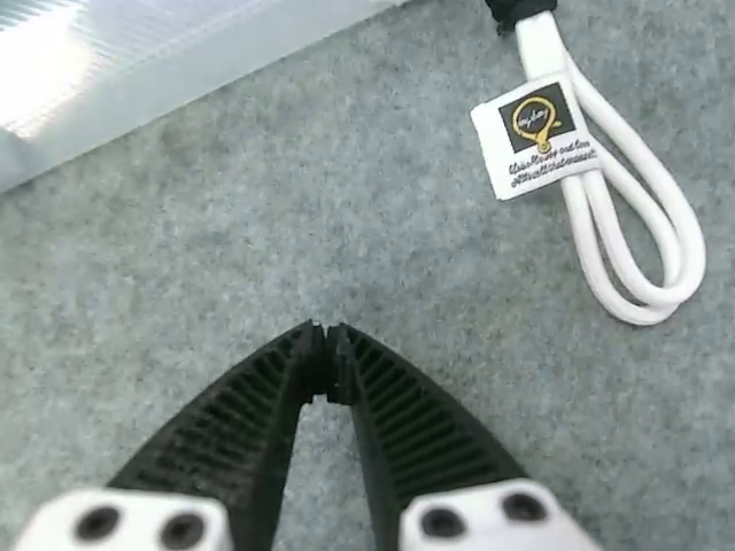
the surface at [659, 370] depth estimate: 0.150 m
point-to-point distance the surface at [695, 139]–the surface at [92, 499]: 0.178 m
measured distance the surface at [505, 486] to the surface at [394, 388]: 0.034 m
